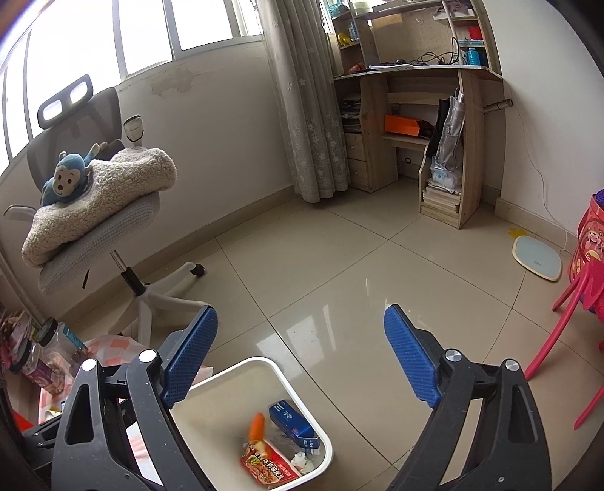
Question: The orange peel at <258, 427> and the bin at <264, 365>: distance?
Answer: 0.111 m

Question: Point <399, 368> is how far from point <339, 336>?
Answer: 0.206 m

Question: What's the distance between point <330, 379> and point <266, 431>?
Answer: 0.221 m

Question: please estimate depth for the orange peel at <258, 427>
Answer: 0.281 m

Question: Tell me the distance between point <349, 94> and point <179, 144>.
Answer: 0.999 m

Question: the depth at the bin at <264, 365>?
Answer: 0.343 m

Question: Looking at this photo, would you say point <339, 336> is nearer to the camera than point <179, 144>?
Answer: Yes

